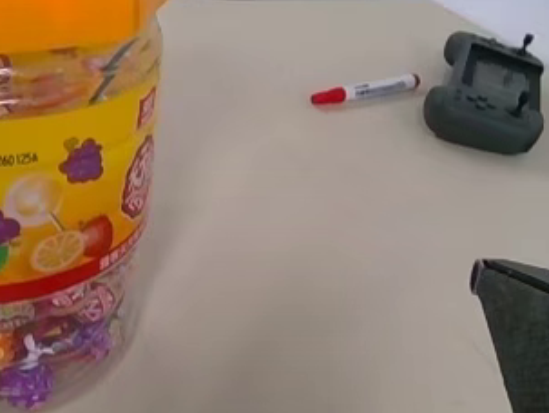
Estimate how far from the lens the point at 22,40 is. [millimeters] 205 mm.
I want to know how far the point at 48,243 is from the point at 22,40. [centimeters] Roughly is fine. 7 cm.
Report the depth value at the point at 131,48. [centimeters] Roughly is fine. 23 cm.
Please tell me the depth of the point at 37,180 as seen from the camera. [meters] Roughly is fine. 0.23 m.
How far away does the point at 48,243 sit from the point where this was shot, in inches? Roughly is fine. 10 in.
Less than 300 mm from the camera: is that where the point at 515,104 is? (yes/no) No.
